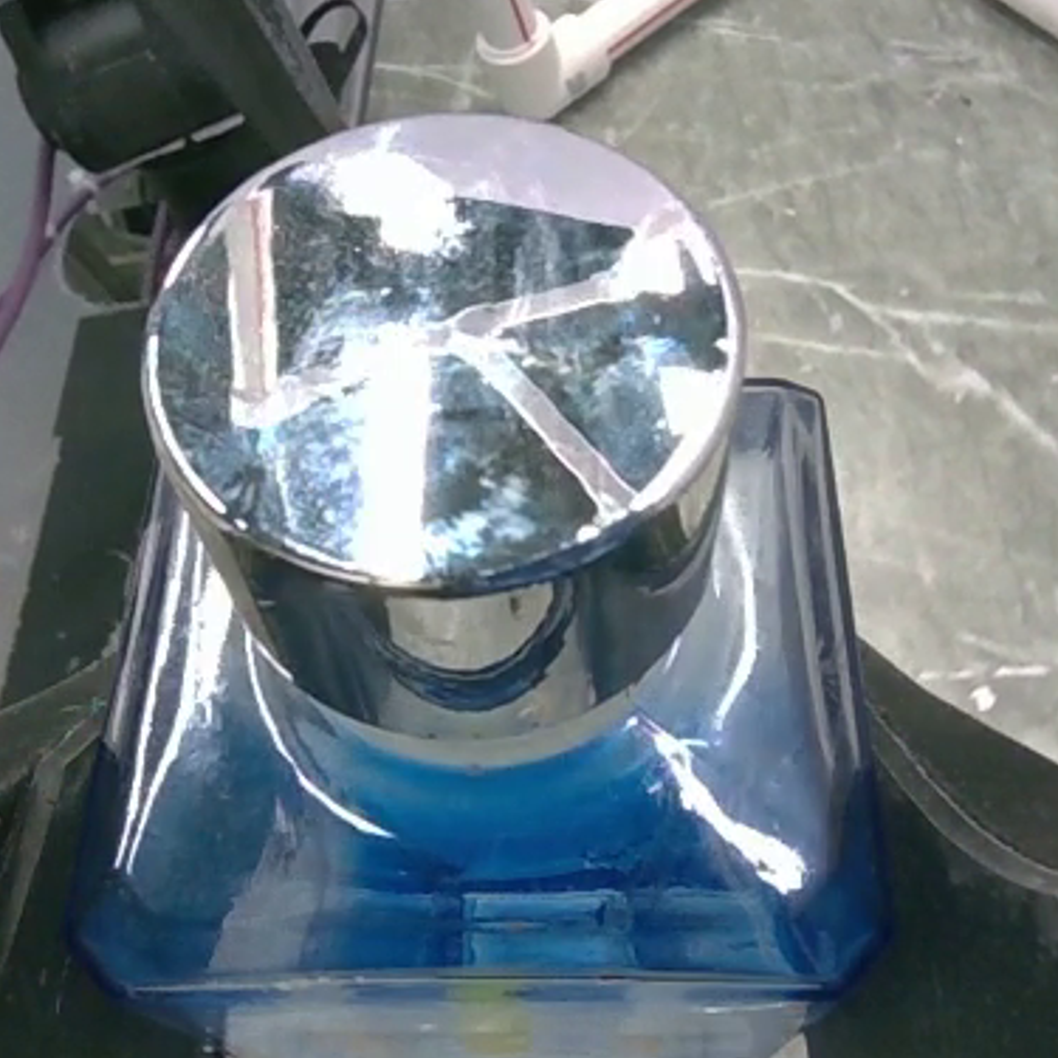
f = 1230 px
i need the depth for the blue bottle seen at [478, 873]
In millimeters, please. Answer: Estimated at 85 mm.
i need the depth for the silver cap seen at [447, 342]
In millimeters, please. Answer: Estimated at 74 mm.
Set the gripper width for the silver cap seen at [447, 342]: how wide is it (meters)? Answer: 0.035 m or so.
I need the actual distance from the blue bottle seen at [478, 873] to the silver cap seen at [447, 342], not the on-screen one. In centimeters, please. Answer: About 3.7 cm.
